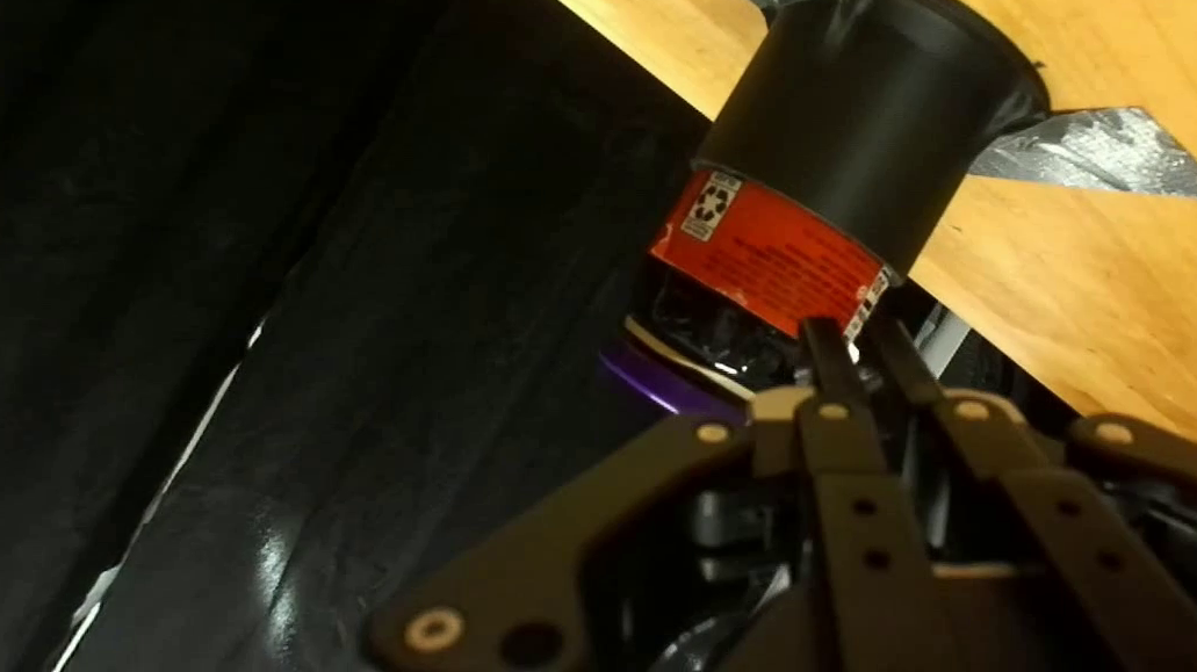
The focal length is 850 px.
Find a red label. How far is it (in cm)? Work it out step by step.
Position in the image: (745, 240)
Edge pixels: (744, 308), (803, 209)
Apparent size = sqrt((803 - 744)^2 + (308 - 209)^2) = 115 px
Physical size: about 3.2 cm
Distance = focal length * physical size / apparent size = 850 * 3.2 / 115 = 23.7 cm
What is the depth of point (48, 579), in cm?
62.8
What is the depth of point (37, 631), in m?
0.64
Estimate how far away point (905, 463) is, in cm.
14.0
